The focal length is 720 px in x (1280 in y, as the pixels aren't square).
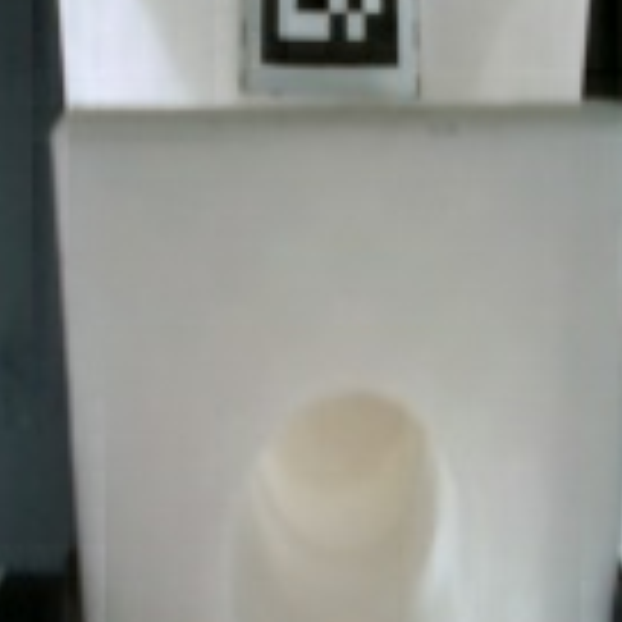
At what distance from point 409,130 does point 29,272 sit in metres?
0.09

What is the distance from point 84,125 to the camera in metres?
0.07

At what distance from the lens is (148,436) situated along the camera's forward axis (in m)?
0.07

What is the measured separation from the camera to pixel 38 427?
141 mm

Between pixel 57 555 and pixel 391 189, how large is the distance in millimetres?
104

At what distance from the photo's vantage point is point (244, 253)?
69mm

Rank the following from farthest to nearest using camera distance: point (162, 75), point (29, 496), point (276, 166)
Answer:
point (29, 496) → point (162, 75) → point (276, 166)

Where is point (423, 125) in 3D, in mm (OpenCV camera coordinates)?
(11, -10, 68)

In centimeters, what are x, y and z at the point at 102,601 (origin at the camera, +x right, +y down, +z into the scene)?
(-2.2, 1.7, 7.6)

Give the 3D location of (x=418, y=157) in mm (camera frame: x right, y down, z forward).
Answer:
(10, -8, 68)

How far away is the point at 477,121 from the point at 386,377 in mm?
17

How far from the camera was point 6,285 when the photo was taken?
0.441ft

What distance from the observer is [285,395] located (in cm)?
7.2

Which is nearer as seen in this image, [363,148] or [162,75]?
[363,148]

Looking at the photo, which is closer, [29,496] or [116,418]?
[116,418]

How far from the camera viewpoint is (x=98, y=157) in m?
0.07

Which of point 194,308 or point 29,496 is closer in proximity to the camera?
point 194,308

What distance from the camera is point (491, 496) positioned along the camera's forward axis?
0.08m

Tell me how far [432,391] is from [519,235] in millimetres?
12

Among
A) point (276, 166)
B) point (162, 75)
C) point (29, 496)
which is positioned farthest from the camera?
point (29, 496)

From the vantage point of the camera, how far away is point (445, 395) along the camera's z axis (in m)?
0.07
